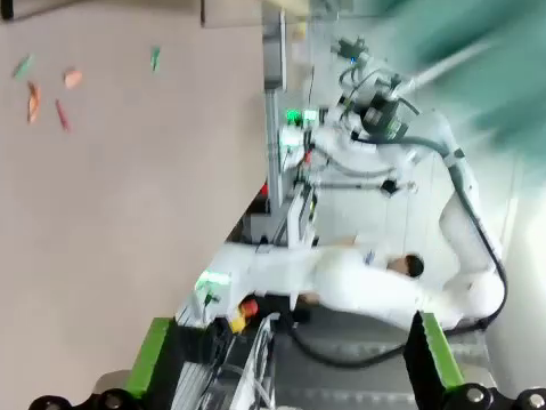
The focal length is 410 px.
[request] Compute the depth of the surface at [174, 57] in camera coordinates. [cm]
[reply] 53.5 cm.
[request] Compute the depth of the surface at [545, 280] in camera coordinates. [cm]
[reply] 196.7 cm.
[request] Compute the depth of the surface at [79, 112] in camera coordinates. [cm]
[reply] 34.0 cm.
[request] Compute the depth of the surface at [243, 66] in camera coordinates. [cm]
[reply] 83.6 cm.
